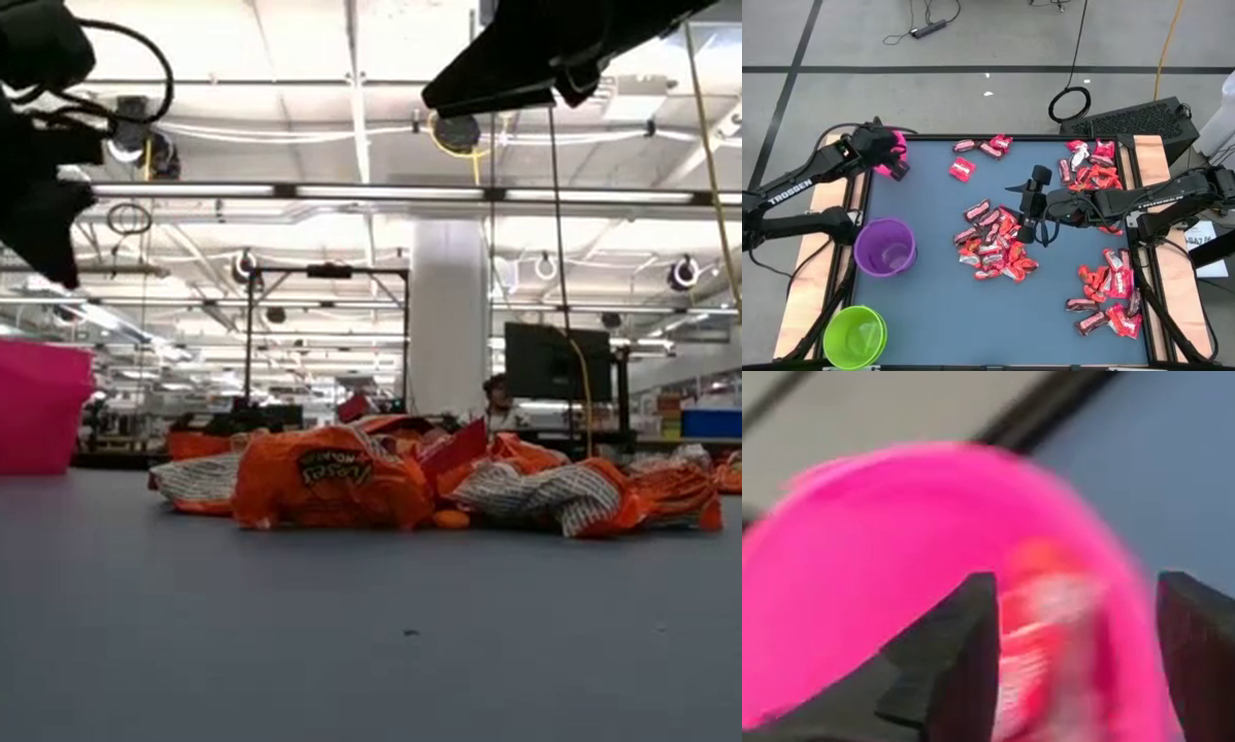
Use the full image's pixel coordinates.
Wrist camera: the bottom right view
How much distance separates the camera from the pink basket near (x=820, y=602)?
Options: 11.0 centimeters | 23.7 centimeters
Answer:
23.7 centimeters
Which is closer: the surface at (x=1145, y=687), the surface at (x=1151, y=570)?
Options: the surface at (x=1151, y=570) | the surface at (x=1145, y=687)
Answer:
the surface at (x=1145, y=687)
What's the distance to the surface at (x=1039, y=714) from the camera position?
Options: 17.6 centimeters | 11.3 centimeters
Answer:
17.6 centimeters
Find the distance between the surface at (x=808, y=582) and the camera.
Options: 23.0 centimeters | 32.6 centimeters
Answer:
23.0 centimeters
From this vantage point, how far off is the surface at (x=956, y=693)?
Options: 7.3 centimeters | 12.7 centimeters
Answer:
7.3 centimeters
how far away is the surface at (x=886, y=676) from the camera in this shot
Options: 12.7 centimeters | 7.0 centimeters
Answer:
7.0 centimeters
I'd like to know the distance between the pink basket near (x=820, y=602) and the surface at (x=886, y=676).
Options: 82.7 centimeters | 17.5 centimeters | 38.0 centimeters
Answer:
17.5 centimeters
